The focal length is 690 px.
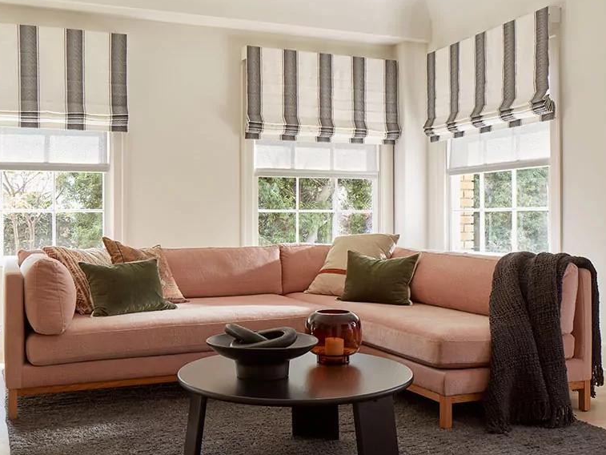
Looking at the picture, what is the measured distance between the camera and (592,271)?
11.8 ft

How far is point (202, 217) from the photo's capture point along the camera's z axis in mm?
5516

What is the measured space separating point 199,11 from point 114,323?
2.69 metres

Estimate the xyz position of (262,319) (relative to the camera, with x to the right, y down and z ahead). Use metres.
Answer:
(-0.23, 0.53, 3.94)

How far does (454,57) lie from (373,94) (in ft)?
2.55

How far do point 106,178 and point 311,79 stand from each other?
190 centimetres

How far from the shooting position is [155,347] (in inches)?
143

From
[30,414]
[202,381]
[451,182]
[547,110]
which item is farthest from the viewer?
[451,182]

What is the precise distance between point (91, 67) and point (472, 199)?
3.19m

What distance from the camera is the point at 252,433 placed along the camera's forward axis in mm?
3094

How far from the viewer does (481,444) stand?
2979 mm

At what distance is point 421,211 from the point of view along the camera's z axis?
6.13m

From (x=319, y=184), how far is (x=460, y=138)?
1253 mm

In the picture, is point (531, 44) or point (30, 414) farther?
point (531, 44)

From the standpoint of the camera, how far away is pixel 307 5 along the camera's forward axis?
552 cm

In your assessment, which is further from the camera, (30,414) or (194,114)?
(194,114)

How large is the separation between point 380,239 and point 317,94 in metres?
1.56

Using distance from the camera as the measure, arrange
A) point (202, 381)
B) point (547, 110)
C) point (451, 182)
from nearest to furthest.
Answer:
point (202, 381), point (547, 110), point (451, 182)

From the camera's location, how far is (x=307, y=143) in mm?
5958

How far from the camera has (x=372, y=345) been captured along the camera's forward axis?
152 inches

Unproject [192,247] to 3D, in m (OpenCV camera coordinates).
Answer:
(-0.86, 0.16, 5.31)

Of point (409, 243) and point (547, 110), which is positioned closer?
point (547, 110)

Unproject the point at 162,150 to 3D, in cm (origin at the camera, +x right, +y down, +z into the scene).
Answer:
(-111, -61, 537)
